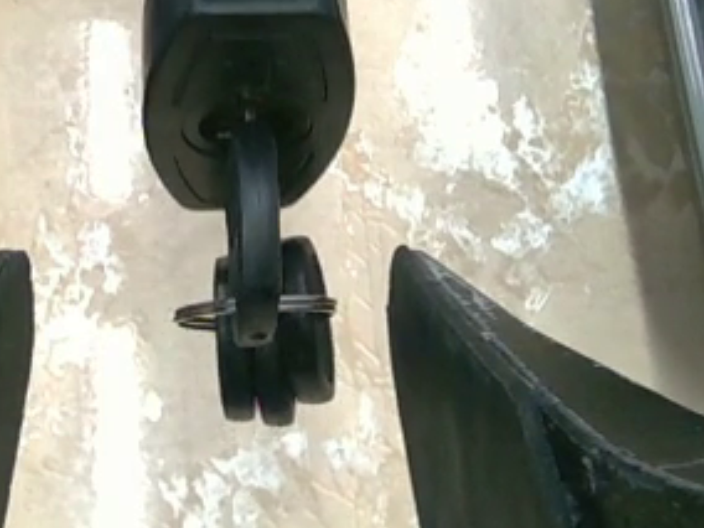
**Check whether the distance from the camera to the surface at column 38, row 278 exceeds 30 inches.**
no

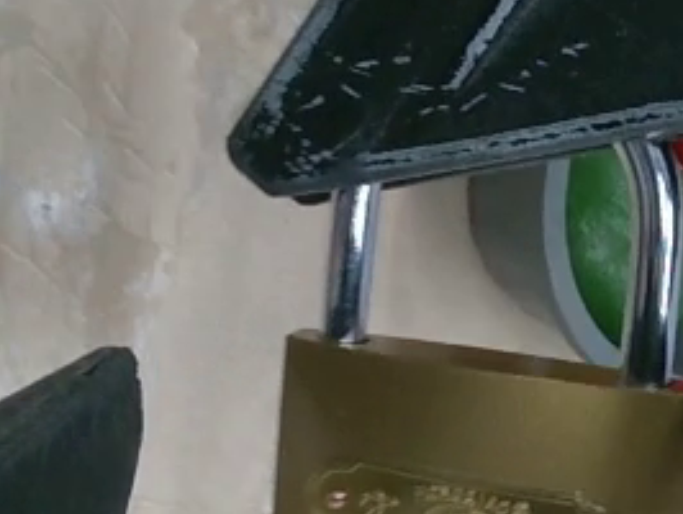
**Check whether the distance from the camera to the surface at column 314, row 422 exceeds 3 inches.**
yes

